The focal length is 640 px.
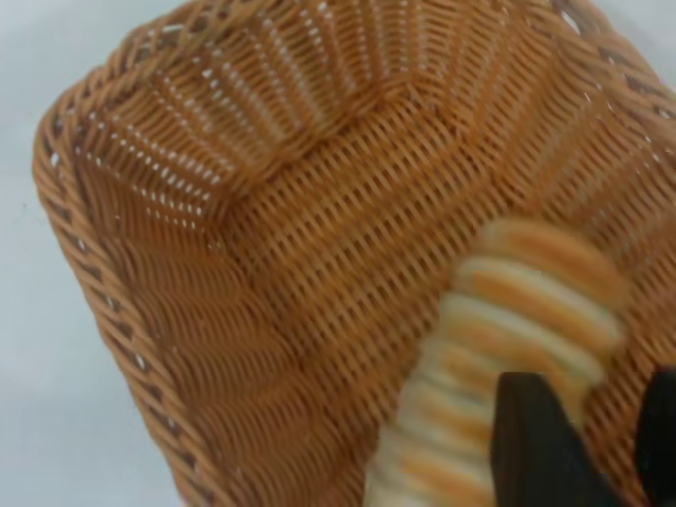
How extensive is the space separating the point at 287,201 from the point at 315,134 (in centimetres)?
3.4

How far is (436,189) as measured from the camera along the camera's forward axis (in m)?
0.292

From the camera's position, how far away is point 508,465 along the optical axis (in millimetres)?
110

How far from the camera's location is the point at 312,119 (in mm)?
300

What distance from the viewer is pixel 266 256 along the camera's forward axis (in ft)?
0.984

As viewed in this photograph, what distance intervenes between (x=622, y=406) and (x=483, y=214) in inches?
3.78

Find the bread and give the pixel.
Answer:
[518,305]

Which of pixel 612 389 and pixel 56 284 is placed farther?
pixel 56 284

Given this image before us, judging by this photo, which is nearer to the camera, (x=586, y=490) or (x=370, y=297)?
(x=586, y=490)

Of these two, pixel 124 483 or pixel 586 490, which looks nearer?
pixel 586 490

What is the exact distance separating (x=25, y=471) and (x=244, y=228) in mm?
159

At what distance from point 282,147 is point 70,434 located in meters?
0.172

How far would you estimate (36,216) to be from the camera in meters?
0.349

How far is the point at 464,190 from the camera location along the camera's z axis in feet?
0.950

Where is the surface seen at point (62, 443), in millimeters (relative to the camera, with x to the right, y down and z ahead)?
(-130, 89, 313)

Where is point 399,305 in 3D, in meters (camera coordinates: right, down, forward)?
(0.030, 0.021, 0.282)

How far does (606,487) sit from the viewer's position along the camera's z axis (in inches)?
3.34

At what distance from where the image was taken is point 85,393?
31.7cm
